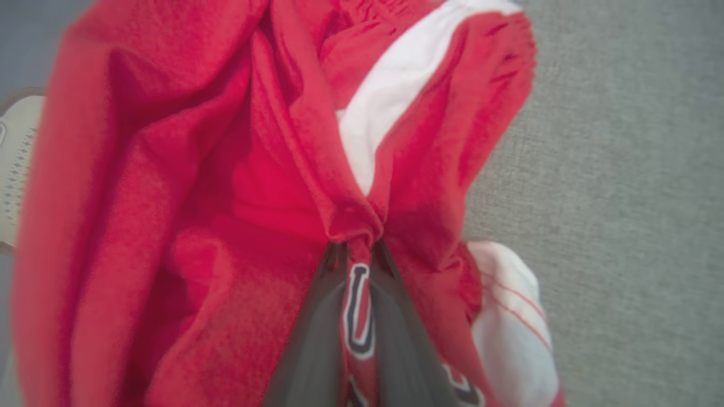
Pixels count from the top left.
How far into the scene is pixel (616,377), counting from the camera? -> 9 cm.
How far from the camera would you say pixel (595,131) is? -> 12 cm.
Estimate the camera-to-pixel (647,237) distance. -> 10 cm.
